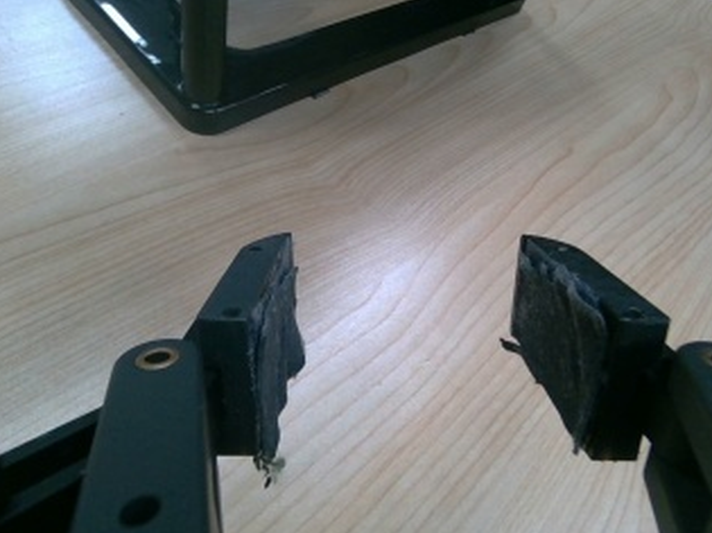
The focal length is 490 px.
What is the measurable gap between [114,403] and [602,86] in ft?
1.16

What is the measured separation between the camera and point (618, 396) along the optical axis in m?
0.07

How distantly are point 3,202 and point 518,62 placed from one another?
28.8cm

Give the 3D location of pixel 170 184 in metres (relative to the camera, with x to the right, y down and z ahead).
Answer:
(-0.074, -0.033, 0.195)

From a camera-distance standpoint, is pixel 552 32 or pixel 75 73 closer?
pixel 75 73

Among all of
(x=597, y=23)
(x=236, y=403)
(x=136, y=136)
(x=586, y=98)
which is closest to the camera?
(x=236, y=403)

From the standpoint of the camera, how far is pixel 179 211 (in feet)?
0.62

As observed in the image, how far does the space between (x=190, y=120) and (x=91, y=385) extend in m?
0.11

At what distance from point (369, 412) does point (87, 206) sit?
0.13m

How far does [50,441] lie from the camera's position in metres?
0.07

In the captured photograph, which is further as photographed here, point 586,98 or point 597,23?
point 597,23

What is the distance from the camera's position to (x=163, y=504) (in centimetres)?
4.8

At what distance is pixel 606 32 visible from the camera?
1.198 ft

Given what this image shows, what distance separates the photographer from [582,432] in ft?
0.26

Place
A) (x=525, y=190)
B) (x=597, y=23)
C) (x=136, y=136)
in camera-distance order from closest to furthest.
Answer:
(x=136, y=136) < (x=525, y=190) < (x=597, y=23)

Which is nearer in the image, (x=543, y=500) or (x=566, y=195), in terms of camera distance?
(x=543, y=500)

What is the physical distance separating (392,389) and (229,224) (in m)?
0.09

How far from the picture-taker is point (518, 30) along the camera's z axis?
332mm

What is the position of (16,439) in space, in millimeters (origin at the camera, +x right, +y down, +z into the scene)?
(-95, 49, 137)

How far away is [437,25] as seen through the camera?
0.29 m

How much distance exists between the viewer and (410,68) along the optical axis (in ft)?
0.91

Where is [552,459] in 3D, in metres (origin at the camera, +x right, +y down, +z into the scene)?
(0.071, 0.070, 0.177)

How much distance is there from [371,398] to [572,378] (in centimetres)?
9.8
